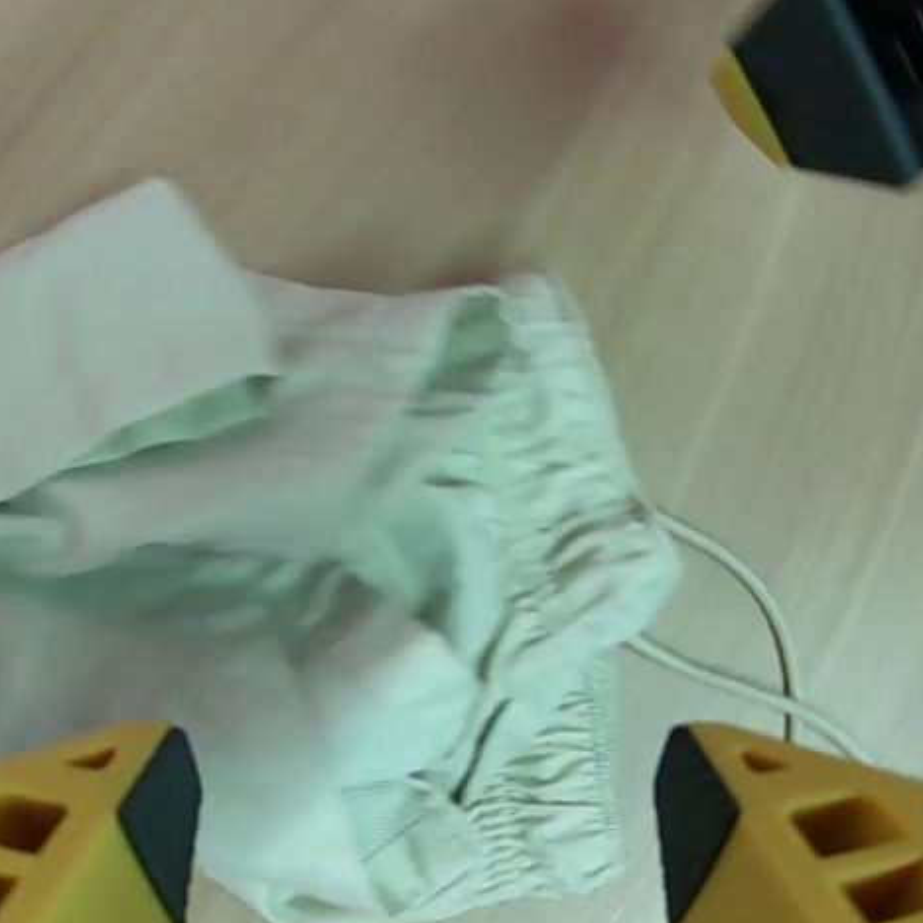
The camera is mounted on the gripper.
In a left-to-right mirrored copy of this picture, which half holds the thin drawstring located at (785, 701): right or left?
Left.
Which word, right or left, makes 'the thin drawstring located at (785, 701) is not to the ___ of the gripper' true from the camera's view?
Left.
